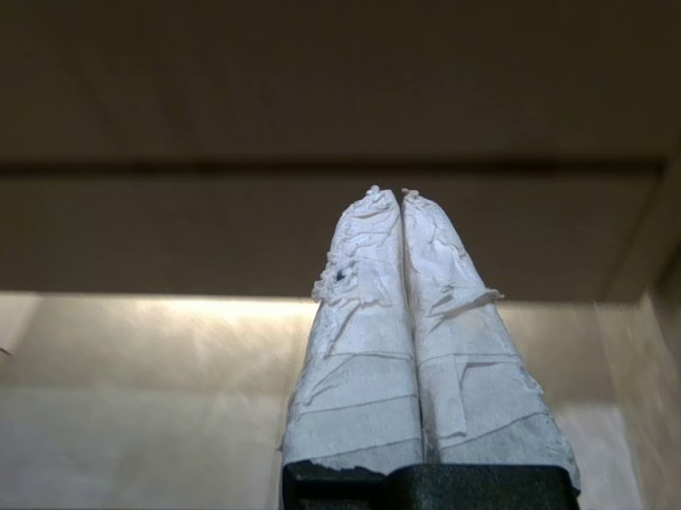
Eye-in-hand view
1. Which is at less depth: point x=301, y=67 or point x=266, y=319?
Should be point x=301, y=67.
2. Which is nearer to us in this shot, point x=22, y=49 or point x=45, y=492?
I'd say point x=22, y=49.
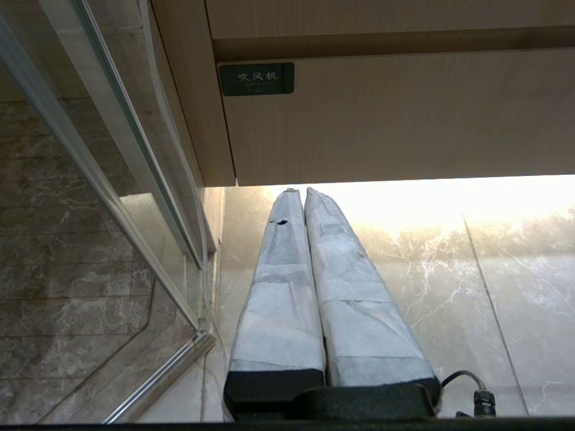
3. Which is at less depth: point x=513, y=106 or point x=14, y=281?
Should be point x=513, y=106.
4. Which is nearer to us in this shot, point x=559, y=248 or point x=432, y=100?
I'd say point x=432, y=100.
